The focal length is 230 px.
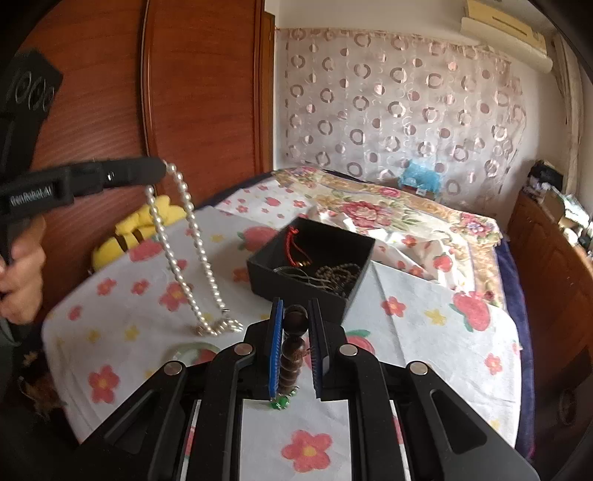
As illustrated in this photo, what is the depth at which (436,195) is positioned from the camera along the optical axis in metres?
1.62

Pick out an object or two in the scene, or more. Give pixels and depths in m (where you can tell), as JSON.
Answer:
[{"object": "dark wooden bead bracelet", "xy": [293, 355]}, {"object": "strawberry-print bed sheet", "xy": [426, 333], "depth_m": 0.241}, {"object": "long white pearl necklace", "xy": [199, 244]}, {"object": "open black square box", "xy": [259, 265]}]

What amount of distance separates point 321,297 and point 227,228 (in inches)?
10.59

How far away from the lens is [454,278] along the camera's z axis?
1.906 feet

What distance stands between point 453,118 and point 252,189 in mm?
1707

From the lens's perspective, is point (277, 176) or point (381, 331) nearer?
point (381, 331)

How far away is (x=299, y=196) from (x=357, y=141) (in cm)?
111.8

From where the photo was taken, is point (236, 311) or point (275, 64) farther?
point (275, 64)

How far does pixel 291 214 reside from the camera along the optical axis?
1034 millimetres

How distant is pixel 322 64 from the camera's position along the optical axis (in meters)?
1.57

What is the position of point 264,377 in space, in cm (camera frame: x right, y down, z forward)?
(-1.1, 4.5, 7.0)

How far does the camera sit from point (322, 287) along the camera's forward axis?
0.29m

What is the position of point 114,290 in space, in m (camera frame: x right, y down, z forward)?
(-0.297, 0.068, 0.282)

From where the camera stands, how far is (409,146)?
1660mm

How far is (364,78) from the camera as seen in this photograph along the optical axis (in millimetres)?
1492

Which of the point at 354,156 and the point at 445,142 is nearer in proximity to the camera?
the point at 445,142

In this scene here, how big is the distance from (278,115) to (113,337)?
7.804 feet

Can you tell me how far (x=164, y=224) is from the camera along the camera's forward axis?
2.003 feet
